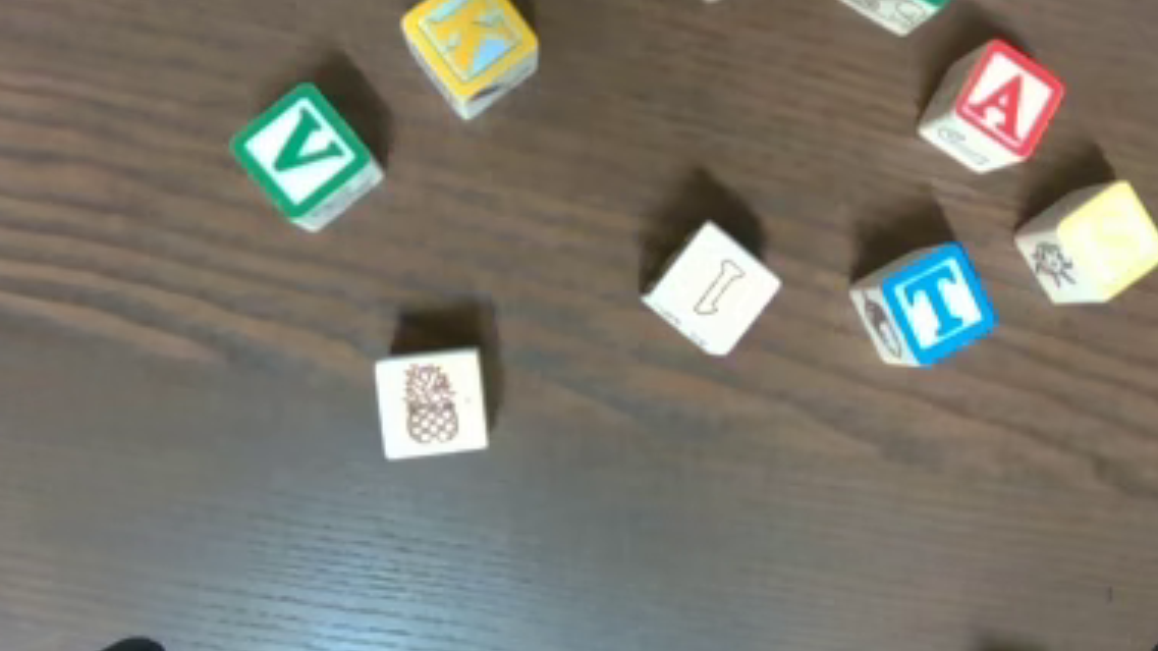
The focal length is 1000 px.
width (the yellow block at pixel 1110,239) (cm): 2.8
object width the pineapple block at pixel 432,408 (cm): 3.1
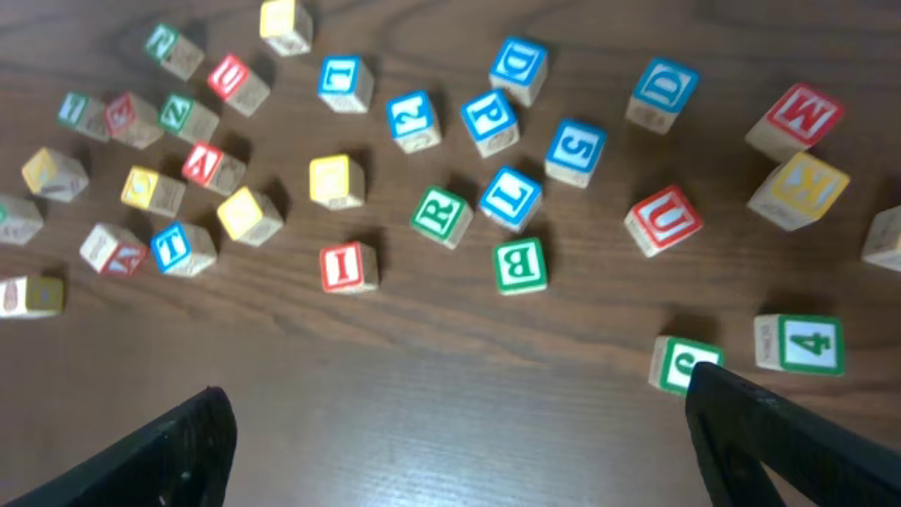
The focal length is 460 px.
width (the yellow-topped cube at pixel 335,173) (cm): 3.9
